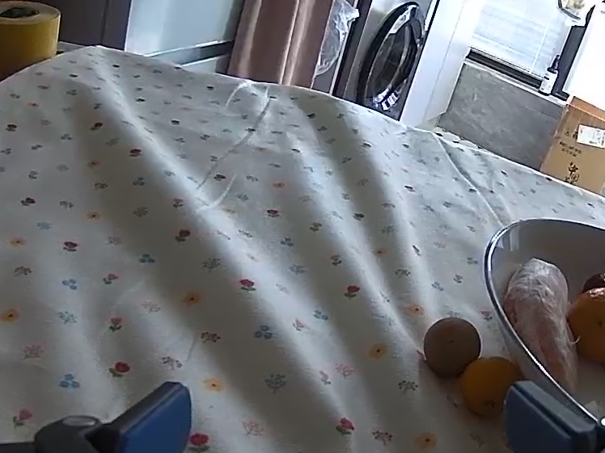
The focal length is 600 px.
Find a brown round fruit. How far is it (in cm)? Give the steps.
Pixel: (451, 346)
Edges: (428, 366), (472, 324)
Size in pixels = √((472 - 428)² + (366 - 324)²) = 61 px
Actual size ≈ 2.7 cm
Distance = focal length · actual size / size in pixels = 600 · 2.7 / 61 = 26.6 cm
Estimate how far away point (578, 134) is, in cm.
234.3
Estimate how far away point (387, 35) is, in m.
1.757
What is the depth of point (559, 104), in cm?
255.0
